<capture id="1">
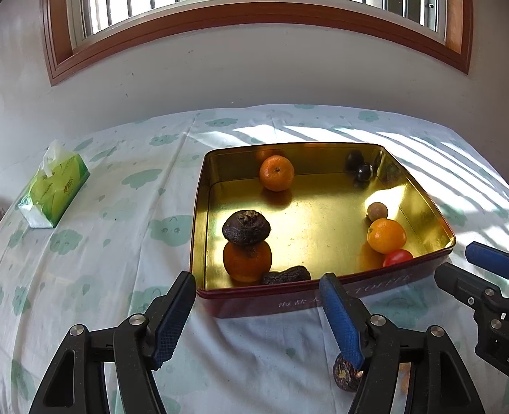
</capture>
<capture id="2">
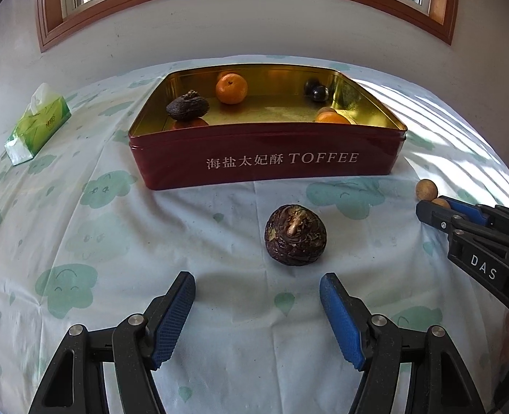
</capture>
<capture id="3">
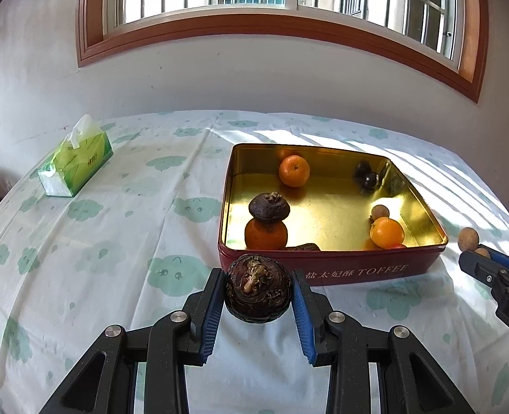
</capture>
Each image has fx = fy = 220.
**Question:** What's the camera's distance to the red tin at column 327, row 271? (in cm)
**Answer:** 17.3

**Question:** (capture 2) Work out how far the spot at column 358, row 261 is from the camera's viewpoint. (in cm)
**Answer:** 13.1

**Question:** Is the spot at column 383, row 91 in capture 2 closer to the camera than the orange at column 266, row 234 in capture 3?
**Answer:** No

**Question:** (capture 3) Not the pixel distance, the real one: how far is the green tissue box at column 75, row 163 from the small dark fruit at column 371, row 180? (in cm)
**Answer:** 46.6

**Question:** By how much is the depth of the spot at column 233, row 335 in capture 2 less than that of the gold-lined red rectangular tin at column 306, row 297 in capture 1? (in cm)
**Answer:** 4.3

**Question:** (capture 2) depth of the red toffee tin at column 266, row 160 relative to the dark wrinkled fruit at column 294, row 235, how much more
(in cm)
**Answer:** 4.3

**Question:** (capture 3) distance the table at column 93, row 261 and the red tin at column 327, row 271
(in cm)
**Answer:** 23.9

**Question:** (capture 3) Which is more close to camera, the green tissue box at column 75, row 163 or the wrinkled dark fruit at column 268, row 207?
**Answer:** wrinkled dark fruit

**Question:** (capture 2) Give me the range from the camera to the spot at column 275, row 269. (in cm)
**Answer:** 12.8

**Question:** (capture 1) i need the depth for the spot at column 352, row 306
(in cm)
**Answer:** 7.7

